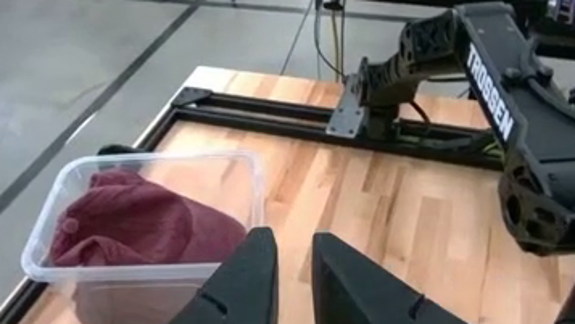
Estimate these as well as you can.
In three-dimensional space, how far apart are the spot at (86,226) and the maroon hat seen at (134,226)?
Around 5.2 centimetres, point to point.
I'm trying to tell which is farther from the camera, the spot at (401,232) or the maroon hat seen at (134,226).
The spot at (401,232) is more distant.
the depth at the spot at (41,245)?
I'd say 54.4 centimetres.
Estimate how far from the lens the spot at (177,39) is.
Approximately 298.0 centimetres.
